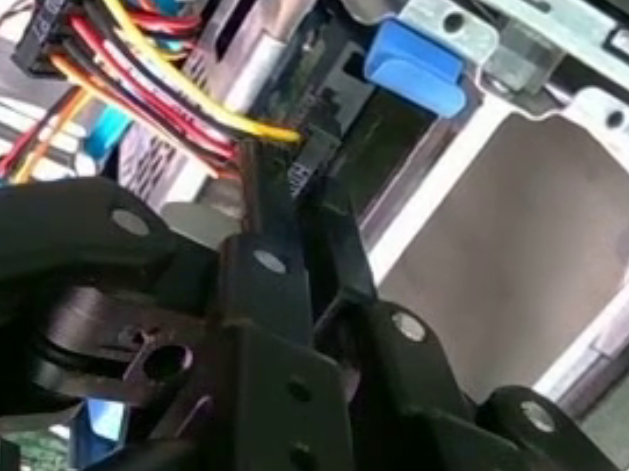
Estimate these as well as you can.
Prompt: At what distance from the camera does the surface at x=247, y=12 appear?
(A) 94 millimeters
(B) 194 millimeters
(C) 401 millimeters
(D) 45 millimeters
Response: (B)

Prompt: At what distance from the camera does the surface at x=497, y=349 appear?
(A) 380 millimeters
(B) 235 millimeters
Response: (B)

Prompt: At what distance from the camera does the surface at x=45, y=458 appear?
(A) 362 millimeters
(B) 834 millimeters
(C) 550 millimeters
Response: (A)

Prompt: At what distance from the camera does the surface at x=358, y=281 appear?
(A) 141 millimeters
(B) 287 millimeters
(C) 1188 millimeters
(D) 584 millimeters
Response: (A)

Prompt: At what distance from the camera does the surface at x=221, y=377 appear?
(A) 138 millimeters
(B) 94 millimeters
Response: (B)

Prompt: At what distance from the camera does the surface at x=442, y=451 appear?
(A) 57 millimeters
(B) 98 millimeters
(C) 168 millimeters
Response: (B)

